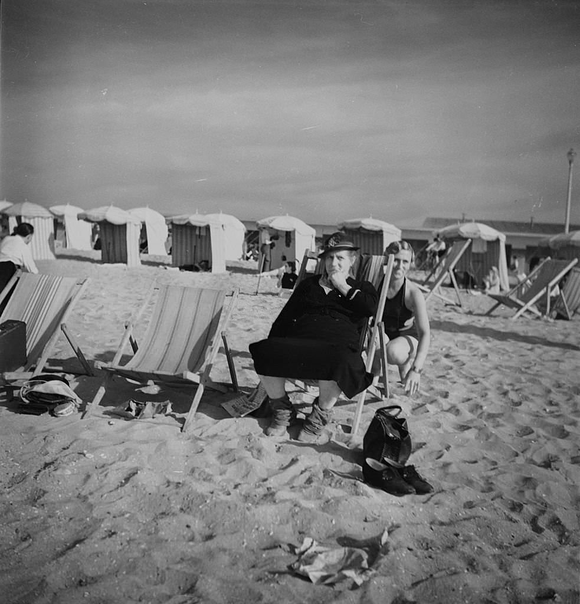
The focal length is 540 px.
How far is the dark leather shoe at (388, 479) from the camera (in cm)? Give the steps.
Edge pixels: (361, 470), (415, 491)
Actual size across the view ≈ 26.5 cm
Apparent size = √((415 - 361)² + (491 - 470)²) = 58 px
Depth = focal length × actual size / apparent size = 540 × 26.5 / 58 = 246.7 cm
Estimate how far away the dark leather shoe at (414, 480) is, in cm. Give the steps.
Edge pixels: (403, 467), (427, 494)
Actual size across the view ≈ 16.9 cm
Apparent size = √((427 - 403)² + (494 - 467)²) = 36 px
Depth = focal length × actual size / apparent size = 540 × 16.9 / 36 = 253.5 cm
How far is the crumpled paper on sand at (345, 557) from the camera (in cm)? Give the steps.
Edge pixels: (290, 564), (383, 555)
Actual size across the view ≈ 33.6 cm
Apparent size = √((383 - 290)² + (564 - 555)²) = 93 px
Depth = focal length × actual size / apparent size = 540 × 33.6 / 93 = 195.1 cm
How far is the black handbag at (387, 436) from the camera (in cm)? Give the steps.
Edge pixels: (395, 404), (395, 467)
Actual size across the view ≈ 30.8 cm
Apparent size = 467 - 404 = 63 px
Depth = focal length × actual size / apparent size = 540 × 30.8 / 63 = 264.0 cm
